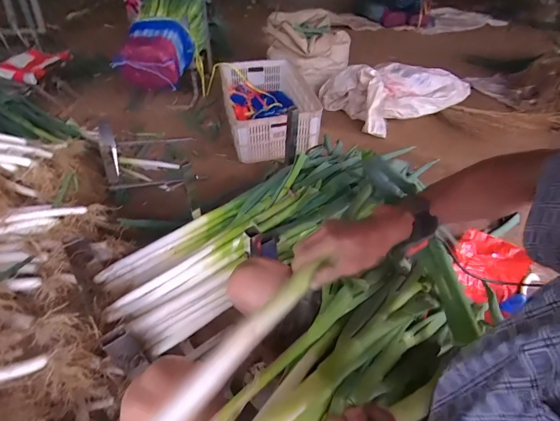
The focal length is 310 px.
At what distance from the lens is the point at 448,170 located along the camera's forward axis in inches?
53.73

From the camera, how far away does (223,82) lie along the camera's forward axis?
1656 millimetres

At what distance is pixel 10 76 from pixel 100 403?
1.667 meters

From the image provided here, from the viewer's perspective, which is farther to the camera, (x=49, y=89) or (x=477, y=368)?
(x=49, y=89)

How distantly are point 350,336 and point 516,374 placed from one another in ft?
0.712

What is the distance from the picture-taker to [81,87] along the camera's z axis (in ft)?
5.791

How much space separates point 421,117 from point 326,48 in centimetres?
67.6

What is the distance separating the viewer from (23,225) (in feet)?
2.281

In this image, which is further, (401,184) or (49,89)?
(49,89)

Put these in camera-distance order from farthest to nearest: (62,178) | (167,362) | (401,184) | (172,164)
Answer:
(172,164), (62,178), (401,184), (167,362)

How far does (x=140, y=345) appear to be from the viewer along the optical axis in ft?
1.973

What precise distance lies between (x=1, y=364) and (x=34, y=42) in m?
2.360

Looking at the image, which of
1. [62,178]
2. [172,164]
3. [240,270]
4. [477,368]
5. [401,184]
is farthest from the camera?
[172,164]

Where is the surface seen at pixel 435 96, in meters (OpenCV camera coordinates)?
(0.856, -0.625, 1.715)

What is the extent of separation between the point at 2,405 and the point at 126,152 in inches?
44.81

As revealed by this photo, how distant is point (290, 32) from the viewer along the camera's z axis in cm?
167.6

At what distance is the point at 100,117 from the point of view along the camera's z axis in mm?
1371

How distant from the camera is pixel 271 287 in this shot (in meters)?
0.515

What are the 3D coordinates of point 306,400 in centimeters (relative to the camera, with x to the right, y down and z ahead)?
(3.1, 22.0, 36.1)

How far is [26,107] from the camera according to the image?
1.476 m

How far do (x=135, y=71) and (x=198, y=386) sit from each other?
5.164 ft

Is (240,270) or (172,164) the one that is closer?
(240,270)

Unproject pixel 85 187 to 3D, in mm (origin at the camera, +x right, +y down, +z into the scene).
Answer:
(-696, -83, 1118)
